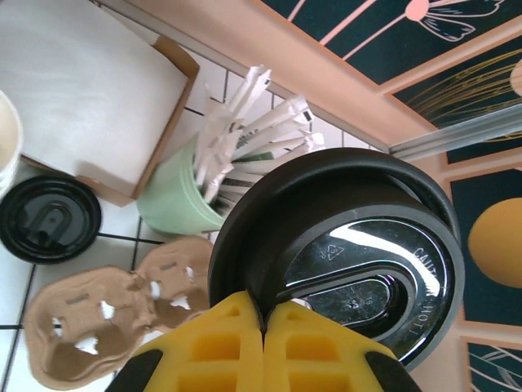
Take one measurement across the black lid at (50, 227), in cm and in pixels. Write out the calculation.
True span ≈ 8.7 cm
Opposite edges: (50, 175), (50, 263)
Span in the image = 263 - 175 = 88 px
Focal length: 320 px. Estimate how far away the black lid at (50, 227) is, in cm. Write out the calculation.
Distance = focal length * true span / span in the image = 320 * 8.7 / 88 = 31.6 cm
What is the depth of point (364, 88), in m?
0.627
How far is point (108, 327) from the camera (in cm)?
35.9
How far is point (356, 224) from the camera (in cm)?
8.8
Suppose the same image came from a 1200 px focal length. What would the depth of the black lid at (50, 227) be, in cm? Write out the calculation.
Distance = focal length * true span / span in the image = 1200 * 8.7 / 88 = 118.6 cm
